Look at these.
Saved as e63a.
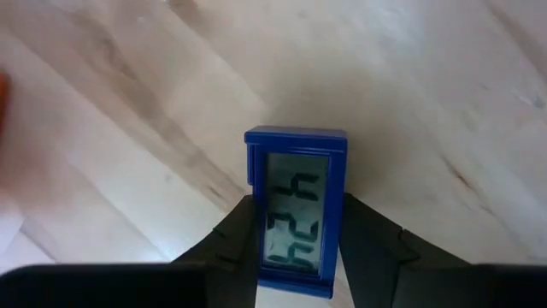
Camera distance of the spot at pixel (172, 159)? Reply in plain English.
The distance from the camera to the spot at pixel (172, 159) is 11.9 centimetres.
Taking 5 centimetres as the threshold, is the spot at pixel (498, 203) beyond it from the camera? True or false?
True.
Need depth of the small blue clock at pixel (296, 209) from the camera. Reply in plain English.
From the lens, the small blue clock at pixel (296, 209) is about 9.7 centimetres away.
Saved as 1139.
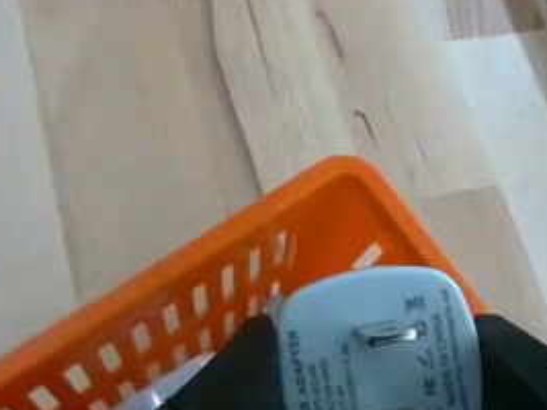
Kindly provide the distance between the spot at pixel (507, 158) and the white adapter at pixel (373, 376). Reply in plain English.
The spot at pixel (507, 158) and the white adapter at pixel (373, 376) sit about 14.6 centimetres from each other.
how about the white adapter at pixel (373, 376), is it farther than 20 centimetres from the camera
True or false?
False.
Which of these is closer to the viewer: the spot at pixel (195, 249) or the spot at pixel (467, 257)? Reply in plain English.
Checking the spot at pixel (195, 249) against the spot at pixel (467, 257), the one with less depth is the spot at pixel (195, 249).
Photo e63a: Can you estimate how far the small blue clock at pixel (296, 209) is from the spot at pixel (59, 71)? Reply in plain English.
The real-world distance between the spot at pixel (59, 71) and the small blue clock at pixel (296, 209) is approximately 11.8 centimetres.
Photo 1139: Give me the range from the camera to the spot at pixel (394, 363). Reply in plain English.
Judging by eye, the spot at pixel (394, 363) is 9.4 centimetres from the camera.
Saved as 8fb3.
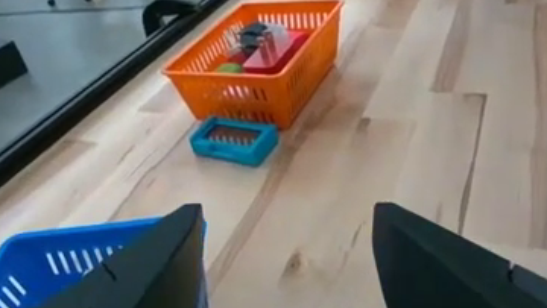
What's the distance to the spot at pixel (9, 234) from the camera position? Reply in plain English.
The estimated depth of the spot at pixel (9, 234) from the camera is 35.7 centimetres.
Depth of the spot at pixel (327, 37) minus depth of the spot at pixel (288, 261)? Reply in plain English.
Measured from the camera, the spot at pixel (327, 37) sits behind the spot at pixel (288, 261) by 14.5 centimetres.
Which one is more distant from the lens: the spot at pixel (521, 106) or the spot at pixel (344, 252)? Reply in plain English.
Of the spot at pixel (521, 106) and the spot at pixel (344, 252), the more distant from the viewpoint is the spot at pixel (521, 106).
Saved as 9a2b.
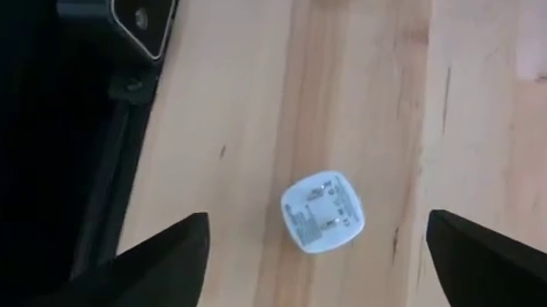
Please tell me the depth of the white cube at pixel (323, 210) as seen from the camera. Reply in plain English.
The white cube at pixel (323, 210) lies at roughly 14.6 centimetres from the camera.
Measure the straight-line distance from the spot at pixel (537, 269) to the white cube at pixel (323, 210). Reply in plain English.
As the crow flies, the spot at pixel (537, 269) to the white cube at pixel (323, 210) is 8.5 centimetres.
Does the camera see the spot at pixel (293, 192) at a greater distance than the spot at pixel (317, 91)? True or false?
False.
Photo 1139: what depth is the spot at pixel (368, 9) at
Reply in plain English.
The camera is separated from the spot at pixel (368, 9) by 23.4 centimetres.
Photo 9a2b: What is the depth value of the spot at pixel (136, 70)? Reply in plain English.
In camera coordinates, the spot at pixel (136, 70) has a depth of 20.3 centimetres.
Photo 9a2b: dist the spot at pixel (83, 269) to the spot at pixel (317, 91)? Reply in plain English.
The straight-line distance between the spot at pixel (83, 269) and the spot at pixel (317, 91) is 14.4 centimetres.
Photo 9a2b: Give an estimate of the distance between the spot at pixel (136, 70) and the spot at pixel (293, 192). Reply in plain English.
The 3D distance between the spot at pixel (136, 70) and the spot at pixel (293, 192) comes to 11.2 centimetres.
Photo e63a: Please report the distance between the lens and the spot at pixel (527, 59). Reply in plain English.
The spot at pixel (527, 59) has a depth from the camera of 8.5 centimetres.
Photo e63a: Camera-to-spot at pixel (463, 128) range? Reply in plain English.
The spot at pixel (463, 128) appears at a camera distance of 9.3 centimetres.
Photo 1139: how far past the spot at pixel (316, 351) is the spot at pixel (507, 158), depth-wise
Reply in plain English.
The spot at pixel (507, 158) is farther from the camera than the spot at pixel (316, 351) by 12.3 centimetres.
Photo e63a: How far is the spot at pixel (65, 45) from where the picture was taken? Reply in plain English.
From where the picture was taken, the spot at pixel (65, 45) is about 11.7 centimetres away.
